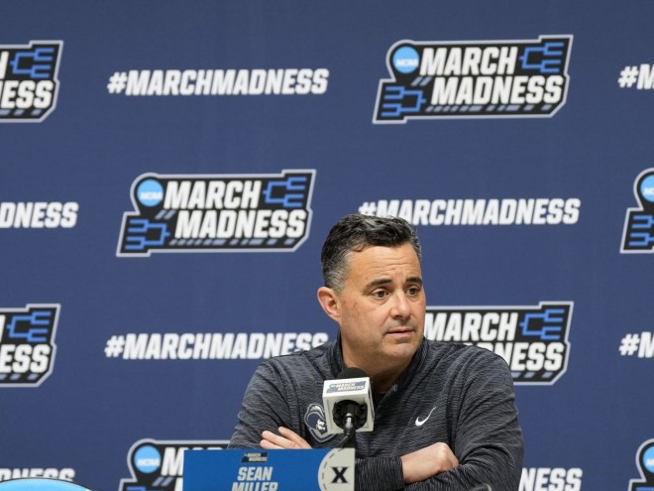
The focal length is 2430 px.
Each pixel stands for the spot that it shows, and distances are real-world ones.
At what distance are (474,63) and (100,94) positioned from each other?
1571 millimetres

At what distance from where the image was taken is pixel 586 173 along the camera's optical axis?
31.9ft

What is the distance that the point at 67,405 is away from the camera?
9.83 meters

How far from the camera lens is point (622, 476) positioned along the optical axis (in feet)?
30.9

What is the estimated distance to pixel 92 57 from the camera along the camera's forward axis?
33.5 feet

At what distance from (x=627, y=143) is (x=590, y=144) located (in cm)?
15

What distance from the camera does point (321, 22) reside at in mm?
10121

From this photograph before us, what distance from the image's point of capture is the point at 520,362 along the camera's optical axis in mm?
9610

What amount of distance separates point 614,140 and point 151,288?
1.97 m

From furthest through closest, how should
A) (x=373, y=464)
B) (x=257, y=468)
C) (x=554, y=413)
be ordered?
(x=554, y=413) → (x=373, y=464) → (x=257, y=468)

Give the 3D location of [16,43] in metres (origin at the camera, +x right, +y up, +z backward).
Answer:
(-1.31, 0.85, -10.26)

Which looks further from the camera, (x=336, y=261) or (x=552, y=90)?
(x=552, y=90)

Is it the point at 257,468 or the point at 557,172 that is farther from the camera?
the point at 557,172

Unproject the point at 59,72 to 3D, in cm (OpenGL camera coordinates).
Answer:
(-112, 72, -1020)

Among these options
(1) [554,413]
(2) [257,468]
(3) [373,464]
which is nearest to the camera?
(2) [257,468]

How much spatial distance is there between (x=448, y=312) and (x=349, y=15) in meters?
1.36

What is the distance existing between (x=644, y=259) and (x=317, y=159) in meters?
1.40

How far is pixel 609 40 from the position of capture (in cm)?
986

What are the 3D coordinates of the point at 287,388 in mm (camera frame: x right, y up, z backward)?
(-107, -390, -6637)

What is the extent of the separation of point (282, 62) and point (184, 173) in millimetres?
619

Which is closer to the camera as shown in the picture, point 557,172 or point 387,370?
point 387,370

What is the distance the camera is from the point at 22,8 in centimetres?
1031

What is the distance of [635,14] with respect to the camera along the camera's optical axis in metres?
9.86
